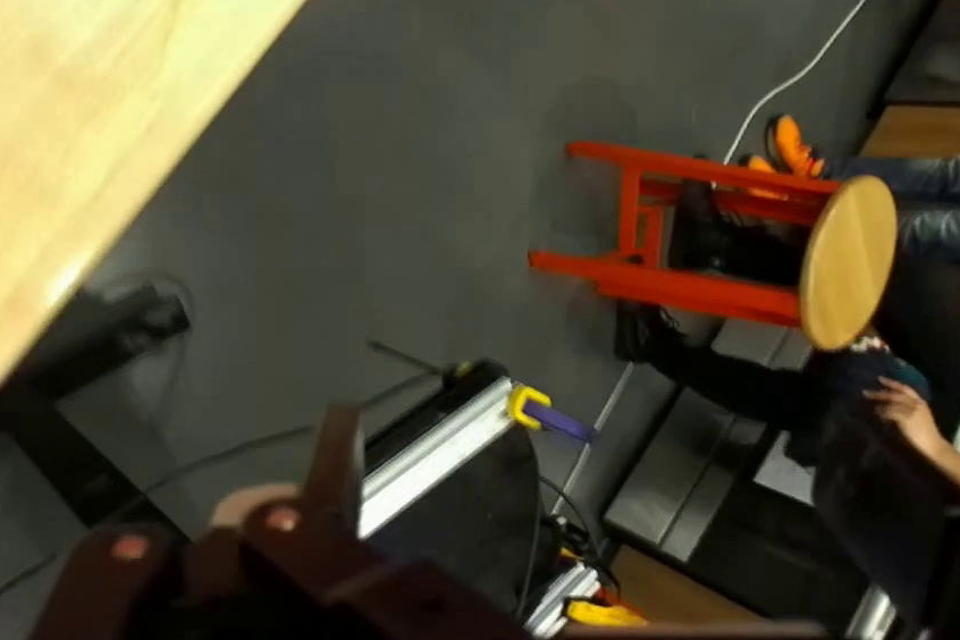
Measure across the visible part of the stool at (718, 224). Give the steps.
True size ≈ 40.4 cm
Edges: (698, 310), (733, 165)
Size in the image = √((733 - 698)² + (310 - 165)²) = 149 px
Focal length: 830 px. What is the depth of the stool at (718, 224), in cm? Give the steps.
Depth = focal length · true size / size in the image = 830 · 40.4 / 149 = 225.0 cm
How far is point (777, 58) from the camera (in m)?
3.233
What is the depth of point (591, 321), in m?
2.745
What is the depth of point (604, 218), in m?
2.637
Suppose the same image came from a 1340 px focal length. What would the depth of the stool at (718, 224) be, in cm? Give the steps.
Depth = focal length · true size / size in the image = 1340 · 40.4 / 149 = 363.3 cm
